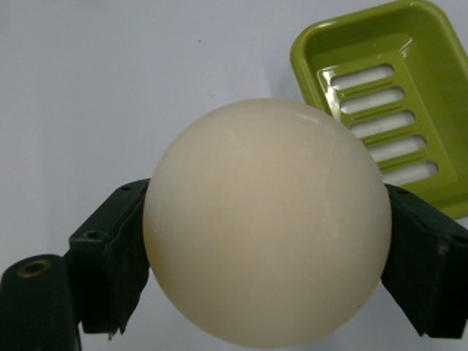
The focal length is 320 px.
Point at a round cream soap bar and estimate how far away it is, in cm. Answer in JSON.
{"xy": [268, 221], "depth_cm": 6.4}
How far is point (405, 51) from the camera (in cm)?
20.3
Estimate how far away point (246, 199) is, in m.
0.066
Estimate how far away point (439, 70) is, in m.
0.187
